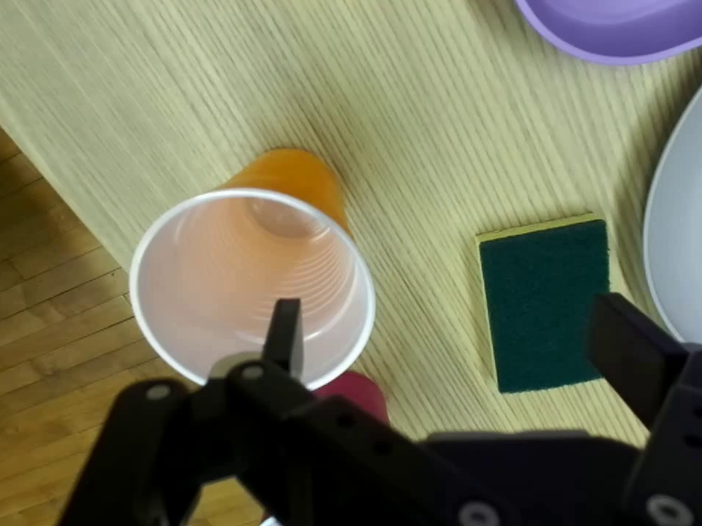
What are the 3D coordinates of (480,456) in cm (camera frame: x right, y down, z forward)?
(2.2, 3.3, 9.2)

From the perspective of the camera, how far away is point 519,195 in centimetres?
30.4

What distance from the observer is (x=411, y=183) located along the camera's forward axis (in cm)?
30.3

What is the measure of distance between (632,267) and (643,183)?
2.08 inches

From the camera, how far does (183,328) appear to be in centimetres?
22.8

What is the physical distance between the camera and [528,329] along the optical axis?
0.327 metres

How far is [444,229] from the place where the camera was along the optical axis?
0.315 m

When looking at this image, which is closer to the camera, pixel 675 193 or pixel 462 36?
pixel 462 36

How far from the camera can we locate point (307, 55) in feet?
0.902

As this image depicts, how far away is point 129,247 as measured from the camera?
32.7cm

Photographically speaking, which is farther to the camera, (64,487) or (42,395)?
(64,487)

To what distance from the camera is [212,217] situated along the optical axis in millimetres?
265

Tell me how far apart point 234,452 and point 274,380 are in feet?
0.062

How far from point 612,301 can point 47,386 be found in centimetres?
140.2

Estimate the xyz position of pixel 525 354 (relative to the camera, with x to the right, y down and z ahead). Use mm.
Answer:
(108, 57, 335)

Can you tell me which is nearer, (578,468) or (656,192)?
(578,468)

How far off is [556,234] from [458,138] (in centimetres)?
7.8
